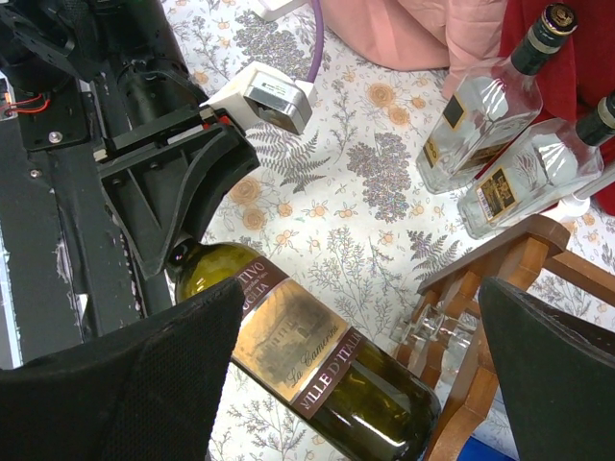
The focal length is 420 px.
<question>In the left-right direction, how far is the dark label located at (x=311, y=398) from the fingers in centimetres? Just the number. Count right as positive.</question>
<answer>-3</answer>
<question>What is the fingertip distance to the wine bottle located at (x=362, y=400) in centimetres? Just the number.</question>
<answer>15</answer>
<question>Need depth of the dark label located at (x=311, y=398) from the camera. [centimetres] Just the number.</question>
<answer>27</answer>
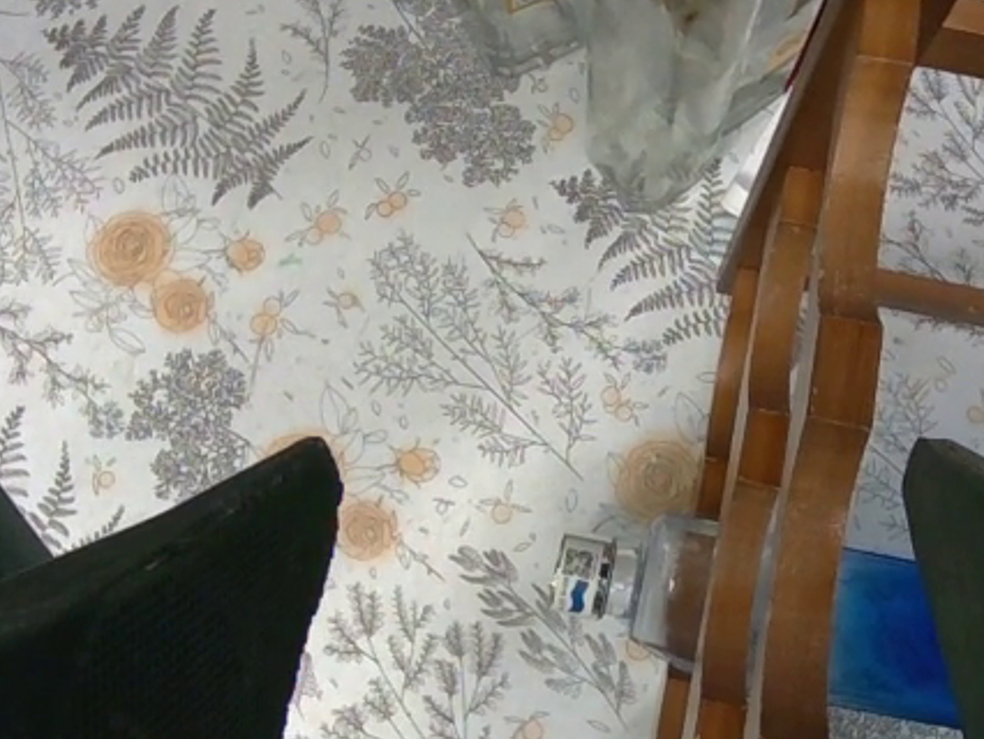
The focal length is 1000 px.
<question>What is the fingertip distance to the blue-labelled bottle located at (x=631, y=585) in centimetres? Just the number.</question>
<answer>26</answer>
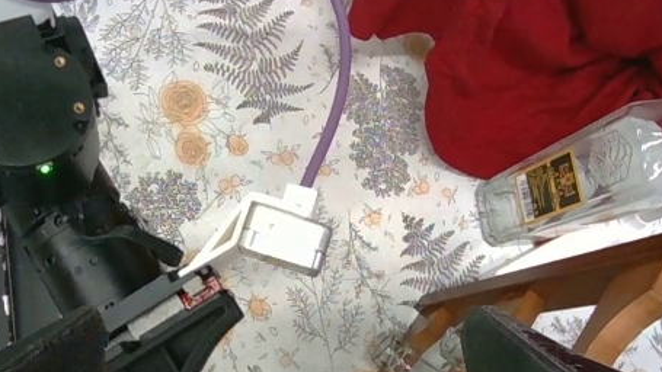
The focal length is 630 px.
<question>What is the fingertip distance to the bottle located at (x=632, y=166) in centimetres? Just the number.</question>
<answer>37</answer>
